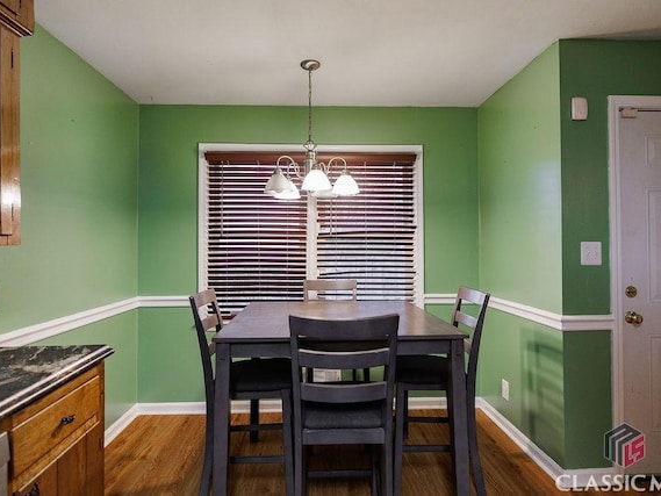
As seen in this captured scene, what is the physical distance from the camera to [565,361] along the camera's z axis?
7.03ft

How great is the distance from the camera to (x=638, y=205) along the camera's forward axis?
215 cm

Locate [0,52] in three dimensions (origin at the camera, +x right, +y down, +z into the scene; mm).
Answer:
(-1108, -655, 1279)

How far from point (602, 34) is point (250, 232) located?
2.60 m

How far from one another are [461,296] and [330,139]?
1637 millimetres

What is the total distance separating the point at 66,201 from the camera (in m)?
2.19

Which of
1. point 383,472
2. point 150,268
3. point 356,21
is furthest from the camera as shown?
point 150,268

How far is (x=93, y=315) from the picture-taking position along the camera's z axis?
2.40 meters

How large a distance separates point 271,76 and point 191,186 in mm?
1086

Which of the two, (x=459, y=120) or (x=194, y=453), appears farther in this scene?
(x=459, y=120)

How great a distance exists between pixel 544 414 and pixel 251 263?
2268mm

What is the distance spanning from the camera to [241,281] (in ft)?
10.2

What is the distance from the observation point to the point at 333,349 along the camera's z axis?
1.83 meters

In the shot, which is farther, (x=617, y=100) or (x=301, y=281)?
(x=301, y=281)

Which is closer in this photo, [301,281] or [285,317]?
[285,317]

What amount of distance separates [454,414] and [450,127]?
229 cm

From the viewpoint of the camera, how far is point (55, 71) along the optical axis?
210 centimetres

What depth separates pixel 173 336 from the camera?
9.91ft

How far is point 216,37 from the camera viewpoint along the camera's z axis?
2124 millimetres

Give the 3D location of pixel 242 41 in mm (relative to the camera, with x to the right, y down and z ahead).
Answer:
(-500, -1169, 2164)

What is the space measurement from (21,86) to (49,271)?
932 millimetres

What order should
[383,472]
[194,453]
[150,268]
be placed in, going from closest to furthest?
1. [383,472]
2. [194,453]
3. [150,268]

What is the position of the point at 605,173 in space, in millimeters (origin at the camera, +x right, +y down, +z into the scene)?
(1534, -414, 2151)
